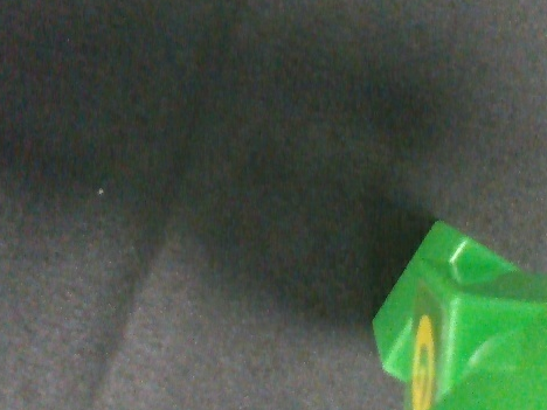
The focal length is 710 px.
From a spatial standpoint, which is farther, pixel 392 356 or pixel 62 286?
pixel 62 286

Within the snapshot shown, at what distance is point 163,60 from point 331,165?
50mm

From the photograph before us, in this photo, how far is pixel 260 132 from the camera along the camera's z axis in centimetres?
17.7

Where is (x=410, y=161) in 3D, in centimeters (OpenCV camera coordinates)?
(3.4, -1.1, 17.5)

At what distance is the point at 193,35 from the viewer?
178 millimetres

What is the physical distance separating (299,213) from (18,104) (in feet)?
0.248

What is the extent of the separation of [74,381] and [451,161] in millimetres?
109

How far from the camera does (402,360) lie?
0.477 feet

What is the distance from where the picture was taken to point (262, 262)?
17.8cm

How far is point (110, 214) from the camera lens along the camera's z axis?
18.1 cm

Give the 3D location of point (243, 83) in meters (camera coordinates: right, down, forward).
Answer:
(-0.007, -0.030, 0.178)

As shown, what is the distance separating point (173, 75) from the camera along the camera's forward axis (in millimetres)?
179

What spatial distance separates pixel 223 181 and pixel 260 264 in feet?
0.075

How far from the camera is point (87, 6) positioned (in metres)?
0.180

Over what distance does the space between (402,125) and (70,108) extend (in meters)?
0.083

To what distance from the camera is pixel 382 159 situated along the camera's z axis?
0.175 metres

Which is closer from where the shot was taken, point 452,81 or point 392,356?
point 392,356

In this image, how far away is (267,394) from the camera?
0.179 meters

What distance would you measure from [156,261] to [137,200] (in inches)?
0.63

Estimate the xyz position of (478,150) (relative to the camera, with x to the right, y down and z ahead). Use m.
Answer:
(0.051, -0.014, 0.173)

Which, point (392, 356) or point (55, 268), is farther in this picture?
point (55, 268)
